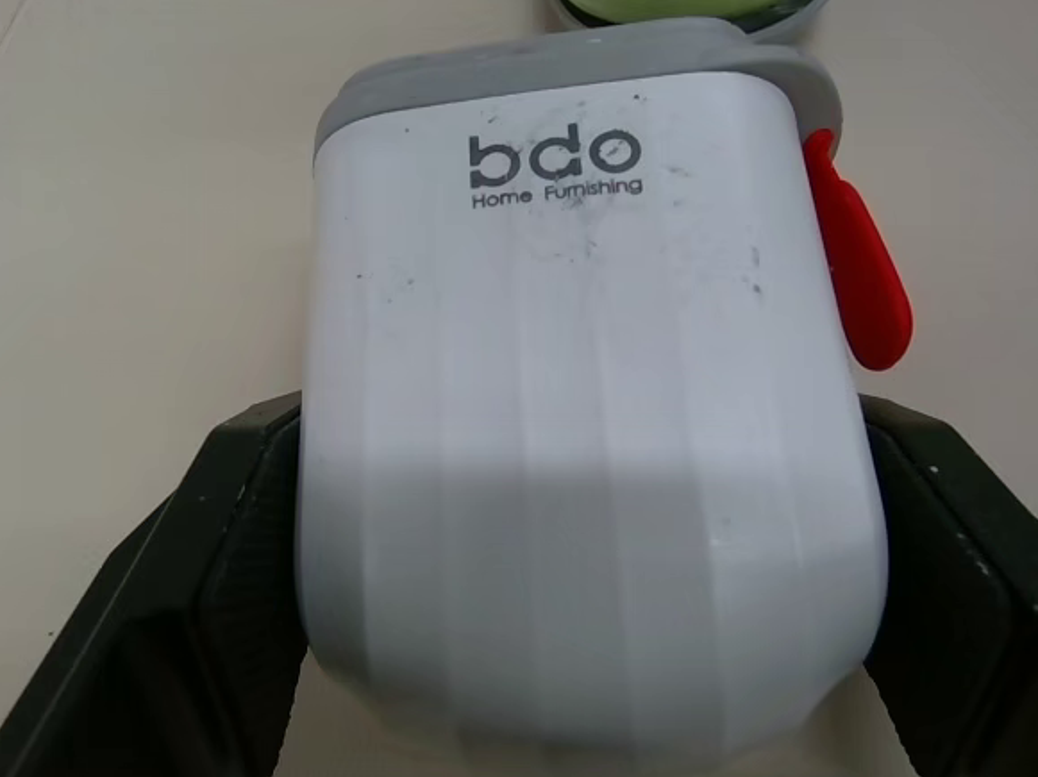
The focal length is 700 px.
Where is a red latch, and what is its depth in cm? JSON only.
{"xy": [860, 268], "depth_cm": 8.8}
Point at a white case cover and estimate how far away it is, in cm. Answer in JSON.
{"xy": [583, 388], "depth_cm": 6.7}
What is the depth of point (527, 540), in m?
0.06
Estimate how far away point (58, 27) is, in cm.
21.3
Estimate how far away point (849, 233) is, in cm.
8.9
